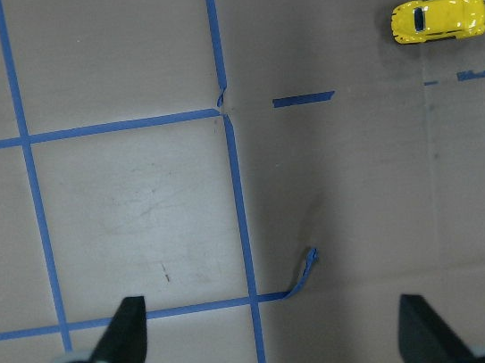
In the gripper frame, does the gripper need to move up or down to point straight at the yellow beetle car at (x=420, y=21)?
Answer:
Up
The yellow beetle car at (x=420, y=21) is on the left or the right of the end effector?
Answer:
Right
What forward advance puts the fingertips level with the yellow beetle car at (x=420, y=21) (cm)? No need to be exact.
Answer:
31 cm
